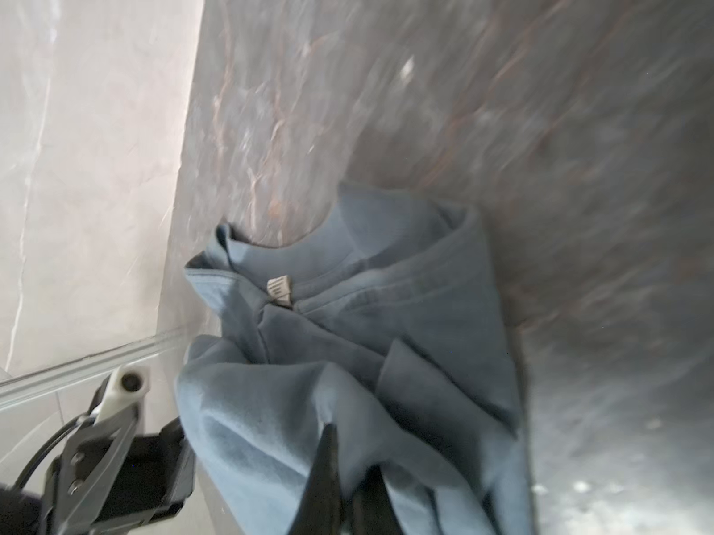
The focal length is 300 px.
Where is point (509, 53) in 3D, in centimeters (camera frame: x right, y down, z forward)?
(4.0, -5.3, 8.1)

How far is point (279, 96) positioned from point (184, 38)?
152 mm

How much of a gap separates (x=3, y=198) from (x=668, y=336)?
0.442 m

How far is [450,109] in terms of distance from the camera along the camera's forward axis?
0.311ft

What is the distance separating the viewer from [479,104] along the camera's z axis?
3.48 inches

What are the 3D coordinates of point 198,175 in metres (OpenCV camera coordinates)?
(-0.137, -0.074, 0.256)

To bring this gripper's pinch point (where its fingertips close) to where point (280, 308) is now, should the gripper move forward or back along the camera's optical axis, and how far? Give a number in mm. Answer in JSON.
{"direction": "forward", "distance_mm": 73}

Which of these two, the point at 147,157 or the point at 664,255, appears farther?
the point at 147,157

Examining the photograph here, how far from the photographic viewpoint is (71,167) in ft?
0.892

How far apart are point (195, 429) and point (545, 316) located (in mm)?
171

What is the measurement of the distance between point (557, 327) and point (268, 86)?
0.166 m

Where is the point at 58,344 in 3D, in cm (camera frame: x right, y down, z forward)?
(-52.4, 12.7, 51.1)

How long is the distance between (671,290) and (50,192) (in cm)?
42.9

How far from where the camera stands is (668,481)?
2.95 inches

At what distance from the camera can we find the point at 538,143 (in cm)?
8.0

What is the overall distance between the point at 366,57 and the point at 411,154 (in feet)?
0.131

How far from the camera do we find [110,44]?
0.213 m

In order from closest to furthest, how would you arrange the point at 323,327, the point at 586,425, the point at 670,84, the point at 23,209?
the point at 670,84 → the point at 586,425 → the point at 323,327 → the point at 23,209

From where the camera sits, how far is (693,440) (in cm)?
7.1

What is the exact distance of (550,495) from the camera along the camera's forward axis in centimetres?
9.6

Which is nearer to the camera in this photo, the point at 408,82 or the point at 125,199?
the point at 408,82

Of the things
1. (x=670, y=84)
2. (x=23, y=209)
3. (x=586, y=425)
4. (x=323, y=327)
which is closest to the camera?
(x=670, y=84)

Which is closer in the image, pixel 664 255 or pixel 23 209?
pixel 664 255

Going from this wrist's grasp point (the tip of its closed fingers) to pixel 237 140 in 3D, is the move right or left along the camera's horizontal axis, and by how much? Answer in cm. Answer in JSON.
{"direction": "left", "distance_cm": 7.5}

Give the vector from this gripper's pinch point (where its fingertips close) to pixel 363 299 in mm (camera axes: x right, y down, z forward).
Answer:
(6, -38, 31)

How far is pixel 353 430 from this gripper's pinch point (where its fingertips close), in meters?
0.005

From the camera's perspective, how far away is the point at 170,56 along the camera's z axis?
24.0 centimetres
